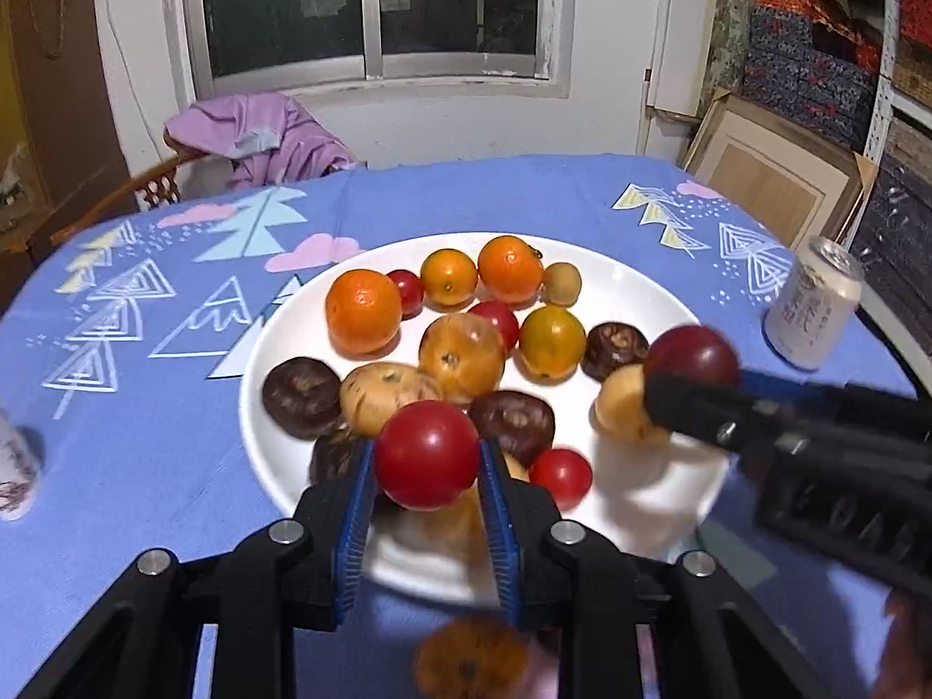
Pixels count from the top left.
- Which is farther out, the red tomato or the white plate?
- The white plate
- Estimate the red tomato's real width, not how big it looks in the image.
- 28 mm
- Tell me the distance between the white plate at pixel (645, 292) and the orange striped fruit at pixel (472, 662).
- 238 mm
